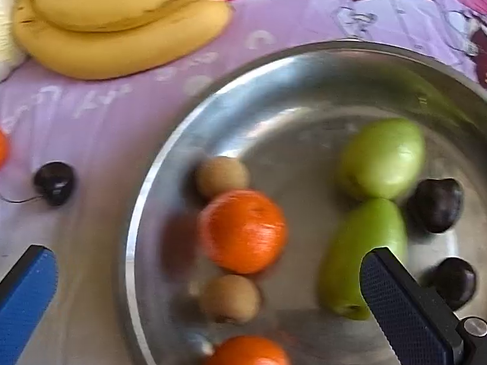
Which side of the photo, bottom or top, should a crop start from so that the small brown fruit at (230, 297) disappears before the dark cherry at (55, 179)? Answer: Bottom
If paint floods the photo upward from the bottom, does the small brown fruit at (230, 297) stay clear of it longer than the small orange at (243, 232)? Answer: No
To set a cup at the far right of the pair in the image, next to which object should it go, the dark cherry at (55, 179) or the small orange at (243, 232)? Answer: The small orange
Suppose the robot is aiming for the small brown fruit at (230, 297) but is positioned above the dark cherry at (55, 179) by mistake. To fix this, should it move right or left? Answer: Right
